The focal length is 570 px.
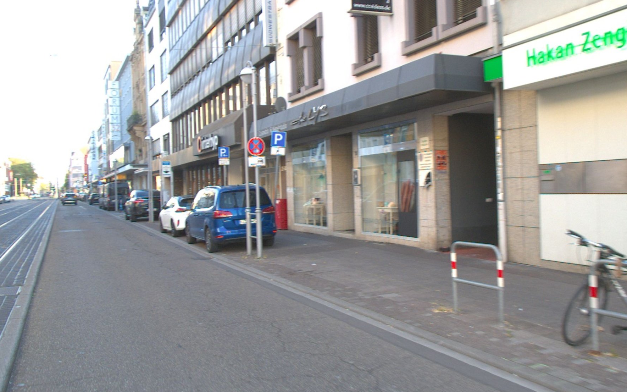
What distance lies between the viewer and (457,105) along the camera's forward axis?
12091 millimetres

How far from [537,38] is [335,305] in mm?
5191

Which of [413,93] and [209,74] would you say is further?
[209,74]

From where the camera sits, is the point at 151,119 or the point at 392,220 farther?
the point at 151,119

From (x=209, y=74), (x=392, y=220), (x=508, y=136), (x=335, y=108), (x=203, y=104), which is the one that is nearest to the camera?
(x=508, y=136)

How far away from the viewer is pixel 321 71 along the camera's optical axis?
18.8 metres

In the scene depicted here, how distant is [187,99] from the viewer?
3765cm

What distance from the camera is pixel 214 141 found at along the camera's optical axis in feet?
79.5

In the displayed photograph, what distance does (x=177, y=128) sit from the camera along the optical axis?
139 feet

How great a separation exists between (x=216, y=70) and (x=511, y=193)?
22.7m

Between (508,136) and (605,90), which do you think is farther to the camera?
(508,136)

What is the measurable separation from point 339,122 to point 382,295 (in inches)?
387

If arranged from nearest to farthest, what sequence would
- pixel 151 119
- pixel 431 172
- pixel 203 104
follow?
pixel 431 172
pixel 203 104
pixel 151 119

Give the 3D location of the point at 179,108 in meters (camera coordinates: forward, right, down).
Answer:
(40.09, -9.38, -5.80)

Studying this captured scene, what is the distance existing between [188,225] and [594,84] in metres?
13.0

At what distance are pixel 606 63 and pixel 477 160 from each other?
5331mm

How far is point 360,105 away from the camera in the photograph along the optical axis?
13038 mm

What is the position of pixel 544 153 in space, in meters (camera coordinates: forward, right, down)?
(10.00, 4.07, -0.71)

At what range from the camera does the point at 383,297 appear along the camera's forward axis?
319 inches

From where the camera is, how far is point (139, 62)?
193 ft

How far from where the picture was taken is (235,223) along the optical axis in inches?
599

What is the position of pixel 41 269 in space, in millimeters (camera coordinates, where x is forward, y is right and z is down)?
(12231, -5754, 1481)

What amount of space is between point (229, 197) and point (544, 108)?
27.4 ft
